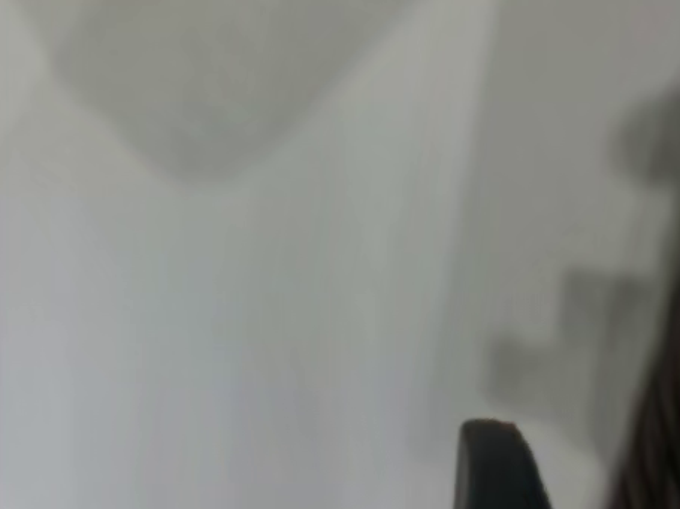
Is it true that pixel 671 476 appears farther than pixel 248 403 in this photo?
No

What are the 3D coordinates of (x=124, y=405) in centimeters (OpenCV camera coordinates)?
(-7.8, 5.5, 33.0)

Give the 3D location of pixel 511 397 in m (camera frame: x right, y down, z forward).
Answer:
(0.050, 0.042, 0.268)

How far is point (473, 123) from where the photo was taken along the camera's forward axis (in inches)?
10.44

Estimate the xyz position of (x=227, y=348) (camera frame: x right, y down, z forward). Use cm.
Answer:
(-3.8, 3.2, 30.8)

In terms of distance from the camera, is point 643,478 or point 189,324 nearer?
point 643,478

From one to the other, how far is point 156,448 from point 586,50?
0.197 meters

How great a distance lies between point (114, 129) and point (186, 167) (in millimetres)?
32

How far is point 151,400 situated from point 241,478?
4.3 centimetres

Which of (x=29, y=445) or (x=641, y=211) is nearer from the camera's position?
(x=641, y=211)

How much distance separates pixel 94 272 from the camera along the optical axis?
0.329 m

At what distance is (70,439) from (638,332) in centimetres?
21.0

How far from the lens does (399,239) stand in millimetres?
278

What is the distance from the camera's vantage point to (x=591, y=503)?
262 mm

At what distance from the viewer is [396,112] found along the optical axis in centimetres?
27.4

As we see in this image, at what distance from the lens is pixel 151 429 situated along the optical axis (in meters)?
0.326

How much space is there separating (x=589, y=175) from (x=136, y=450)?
7.33 inches

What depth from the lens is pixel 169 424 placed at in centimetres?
32.2

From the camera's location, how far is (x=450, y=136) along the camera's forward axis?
26.8 centimetres

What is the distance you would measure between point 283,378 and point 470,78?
11.3 centimetres

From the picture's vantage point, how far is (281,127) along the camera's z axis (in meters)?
0.291
